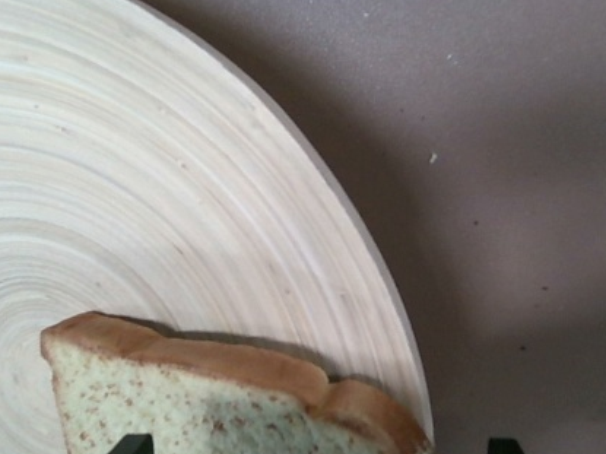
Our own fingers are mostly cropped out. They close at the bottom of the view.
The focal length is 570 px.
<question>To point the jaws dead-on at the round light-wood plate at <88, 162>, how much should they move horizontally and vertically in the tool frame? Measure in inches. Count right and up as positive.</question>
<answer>-3.0, 3.3</answer>
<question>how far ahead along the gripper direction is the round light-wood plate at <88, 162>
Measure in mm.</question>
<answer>23</answer>
